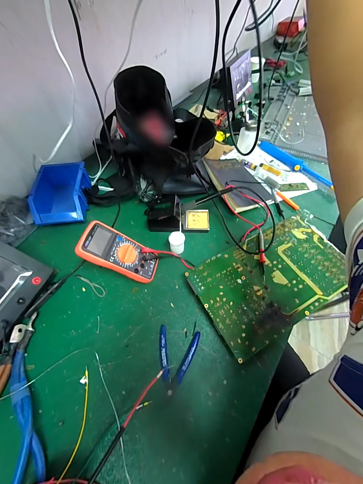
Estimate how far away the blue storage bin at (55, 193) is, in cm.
54.6
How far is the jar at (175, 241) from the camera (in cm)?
47.3
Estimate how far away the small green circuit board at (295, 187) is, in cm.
59.3
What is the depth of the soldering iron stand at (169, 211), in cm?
50.9
